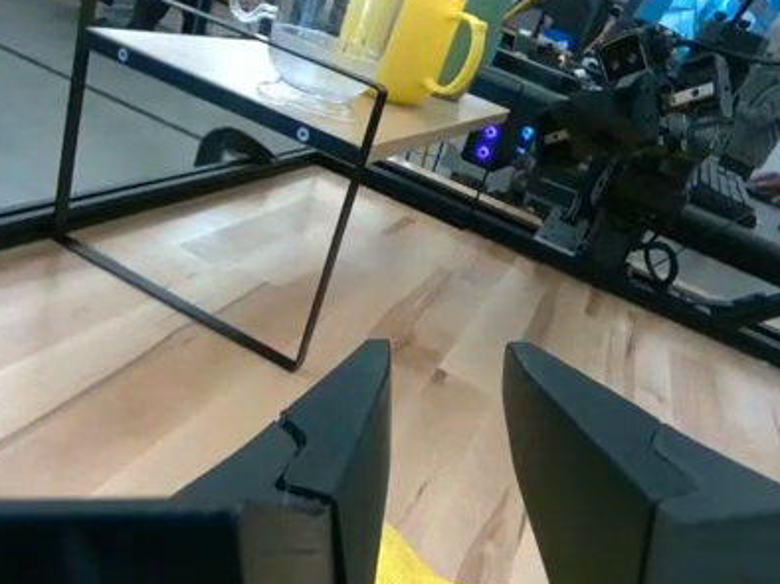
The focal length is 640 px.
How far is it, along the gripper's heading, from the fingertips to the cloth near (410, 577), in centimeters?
9.6
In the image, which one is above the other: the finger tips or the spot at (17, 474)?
the finger tips
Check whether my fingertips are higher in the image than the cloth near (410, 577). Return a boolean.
true
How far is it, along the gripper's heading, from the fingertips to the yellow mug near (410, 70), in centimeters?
39.5
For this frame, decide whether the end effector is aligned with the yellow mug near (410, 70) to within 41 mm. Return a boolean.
true
